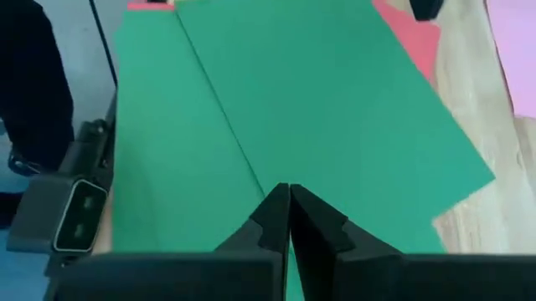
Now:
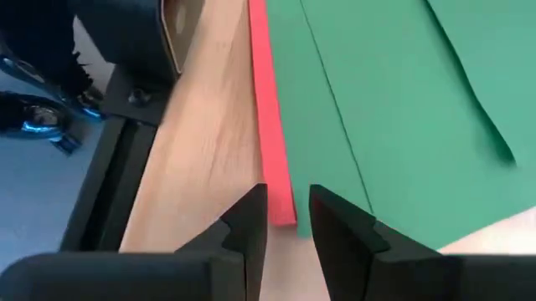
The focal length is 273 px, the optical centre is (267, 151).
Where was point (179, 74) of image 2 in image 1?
[88, 250]
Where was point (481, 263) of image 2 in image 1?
on the gripper
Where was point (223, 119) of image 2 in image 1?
hidden
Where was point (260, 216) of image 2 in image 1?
on the gripper
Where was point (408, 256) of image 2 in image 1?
on the gripper
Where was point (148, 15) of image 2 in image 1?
[49, 251]
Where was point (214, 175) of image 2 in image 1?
out of view
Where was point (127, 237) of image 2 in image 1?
out of view
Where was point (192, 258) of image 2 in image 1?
on the gripper
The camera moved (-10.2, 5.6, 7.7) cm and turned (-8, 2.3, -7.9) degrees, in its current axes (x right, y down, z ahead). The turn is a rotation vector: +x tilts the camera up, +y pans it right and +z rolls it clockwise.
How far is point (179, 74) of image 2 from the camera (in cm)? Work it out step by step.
Same point in image 1: (88, 250)
Lens distortion: small
Without the rotation = (88, 250) rotated by (8, -2.3, 7.9) degrees = (69, 185)
Parallax in y = 185 - 74 = 111 px
Pixels from centre = 185 - 151 = 34 px
Depth = (focal length × move down - pixels from centre × move ahead) / parallax = (273 × 5.6 - 34 × 7.7) / 111 = (1528.8 - 261.8) / 111 = 1267 / 111 = 11.4 cm
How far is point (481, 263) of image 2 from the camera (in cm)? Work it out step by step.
Same point in image 1: it moves with the camera, so can't triangulate
Depth ≈ 3.4 cm
